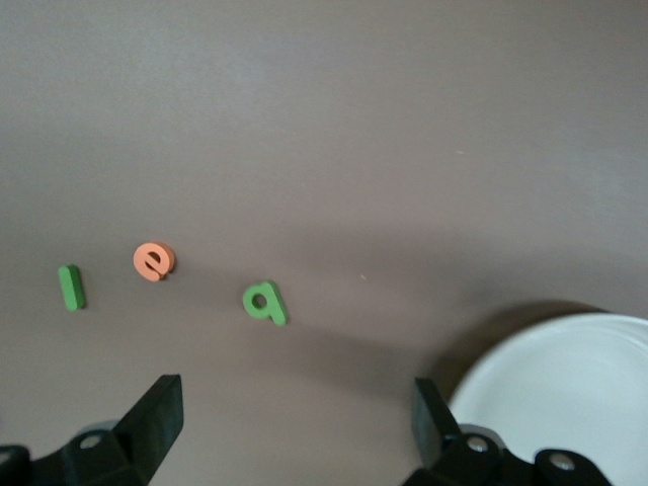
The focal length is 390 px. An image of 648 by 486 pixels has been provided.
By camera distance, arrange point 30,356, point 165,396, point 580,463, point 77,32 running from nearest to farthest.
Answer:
point 580,463 < point 165,396 < point 77,32 < point 30,356

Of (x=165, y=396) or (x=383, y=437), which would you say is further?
(x=383, y=437)

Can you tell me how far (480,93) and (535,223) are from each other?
3.67 inches

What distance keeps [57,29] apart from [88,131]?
0.064 meters

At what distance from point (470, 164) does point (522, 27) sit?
0.088m

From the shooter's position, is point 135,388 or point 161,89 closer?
point 161,89

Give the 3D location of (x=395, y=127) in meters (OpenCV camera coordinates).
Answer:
(0.045, -0.076, 0.254)

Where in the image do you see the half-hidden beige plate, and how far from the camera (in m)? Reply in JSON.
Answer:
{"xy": [567, 390], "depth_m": 0.279}

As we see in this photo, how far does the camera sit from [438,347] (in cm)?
28.2

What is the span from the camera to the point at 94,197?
27.0 centimetres

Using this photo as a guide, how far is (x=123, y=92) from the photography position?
0.256 m

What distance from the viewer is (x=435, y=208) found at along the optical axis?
26.3 centimetres

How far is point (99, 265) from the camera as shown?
279mm

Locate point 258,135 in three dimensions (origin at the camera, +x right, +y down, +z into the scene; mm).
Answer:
(-45, -72, 258)

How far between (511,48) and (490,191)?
3.54 inches

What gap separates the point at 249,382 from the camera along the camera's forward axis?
0.293 metres

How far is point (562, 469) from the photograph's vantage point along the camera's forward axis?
3.63 inches

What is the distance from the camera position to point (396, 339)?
28.2 centimetres
